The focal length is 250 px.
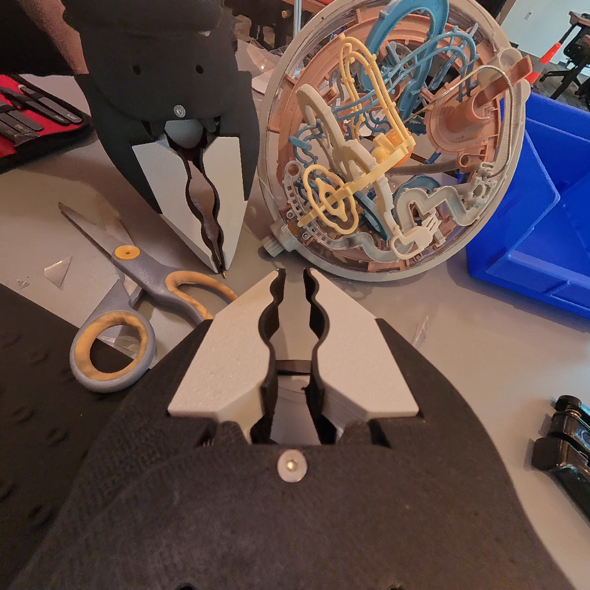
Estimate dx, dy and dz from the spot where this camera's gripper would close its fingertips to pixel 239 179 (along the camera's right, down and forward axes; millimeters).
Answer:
(-39, -66, 21)

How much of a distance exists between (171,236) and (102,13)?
0.165 meters

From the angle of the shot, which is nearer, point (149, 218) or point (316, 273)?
point (316, 273)

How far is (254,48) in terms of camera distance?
1.619 ft

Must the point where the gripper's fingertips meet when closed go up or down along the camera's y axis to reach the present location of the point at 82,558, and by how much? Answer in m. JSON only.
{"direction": "down", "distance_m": 0.056}

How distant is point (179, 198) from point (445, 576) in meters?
0.196

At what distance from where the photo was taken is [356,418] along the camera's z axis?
0.065 meters

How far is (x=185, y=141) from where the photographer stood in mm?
165

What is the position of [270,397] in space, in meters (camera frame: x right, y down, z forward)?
(-0.007, 0.030, 0.074)

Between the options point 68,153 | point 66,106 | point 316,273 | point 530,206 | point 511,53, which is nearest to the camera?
point 316,273

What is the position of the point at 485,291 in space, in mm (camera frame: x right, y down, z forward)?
(207, -4, 270)

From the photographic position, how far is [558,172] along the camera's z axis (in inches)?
15.40

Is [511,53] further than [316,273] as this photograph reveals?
Yes

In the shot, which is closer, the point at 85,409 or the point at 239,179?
the point at 85,409

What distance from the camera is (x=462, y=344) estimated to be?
0.228 m

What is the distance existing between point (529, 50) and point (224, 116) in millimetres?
7745

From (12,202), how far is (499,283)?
1.556ft

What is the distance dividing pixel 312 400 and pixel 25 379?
0.547 feet

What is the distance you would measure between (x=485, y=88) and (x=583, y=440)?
259 mm

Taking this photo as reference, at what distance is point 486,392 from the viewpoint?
207 millimetres

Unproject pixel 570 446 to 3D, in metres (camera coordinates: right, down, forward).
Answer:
(0.192, 0.106, 0.173)

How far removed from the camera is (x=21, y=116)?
261mm

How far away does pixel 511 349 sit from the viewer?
0.773ft

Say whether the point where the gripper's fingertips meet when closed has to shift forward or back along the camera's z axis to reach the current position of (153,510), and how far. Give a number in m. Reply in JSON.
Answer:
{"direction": "back", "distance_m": 0.109}

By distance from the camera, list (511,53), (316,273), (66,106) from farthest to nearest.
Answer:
(66,106) → (511,53) → (316,273)

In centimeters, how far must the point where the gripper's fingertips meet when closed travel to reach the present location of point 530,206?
21.9

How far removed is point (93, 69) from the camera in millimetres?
120
